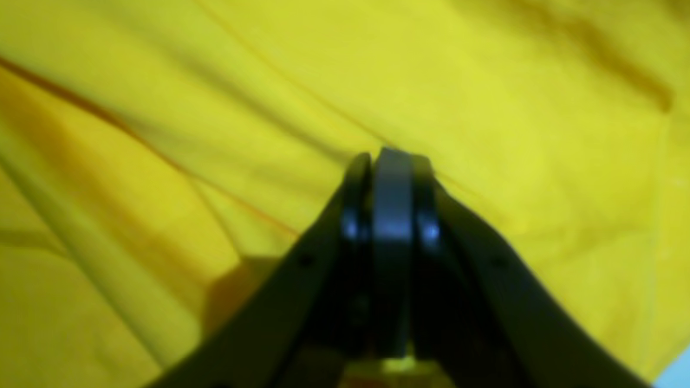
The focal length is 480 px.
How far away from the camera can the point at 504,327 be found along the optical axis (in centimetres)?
6.6

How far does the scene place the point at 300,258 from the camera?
87 mm

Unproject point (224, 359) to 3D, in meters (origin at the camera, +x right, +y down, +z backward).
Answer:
(-0.016, 0.022, -0.065)

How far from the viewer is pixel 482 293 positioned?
0.07 m

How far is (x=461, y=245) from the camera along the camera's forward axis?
0.284 ft

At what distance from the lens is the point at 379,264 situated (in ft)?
0.30

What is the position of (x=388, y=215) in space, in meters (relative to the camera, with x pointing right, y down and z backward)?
(0.009, 0.004, -0.093)

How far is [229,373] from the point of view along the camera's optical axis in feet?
0.20

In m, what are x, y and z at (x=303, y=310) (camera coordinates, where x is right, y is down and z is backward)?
(-0.006, 0.018, -0.073)

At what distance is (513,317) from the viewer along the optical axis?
0.222ft

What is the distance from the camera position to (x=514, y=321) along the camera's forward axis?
0.219 feet

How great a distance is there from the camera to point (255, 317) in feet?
0.24
